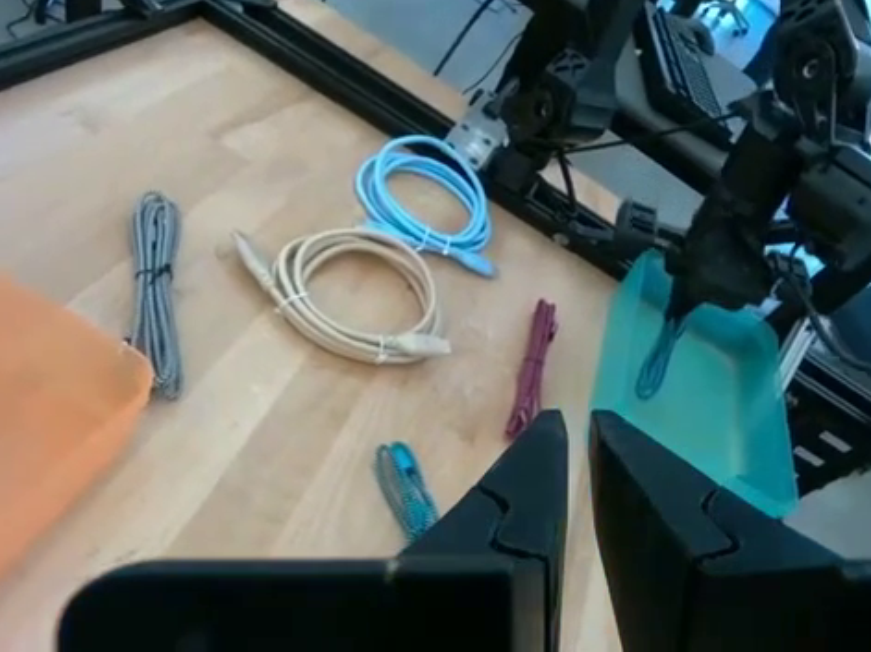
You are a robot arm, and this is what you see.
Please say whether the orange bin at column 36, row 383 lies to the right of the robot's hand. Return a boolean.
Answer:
False
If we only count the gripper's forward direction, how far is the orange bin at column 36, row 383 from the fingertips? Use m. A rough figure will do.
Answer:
Something like 0.21 m.
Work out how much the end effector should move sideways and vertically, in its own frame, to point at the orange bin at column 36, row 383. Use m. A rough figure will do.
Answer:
It's 0.29 m to the left and 0.09 m down.
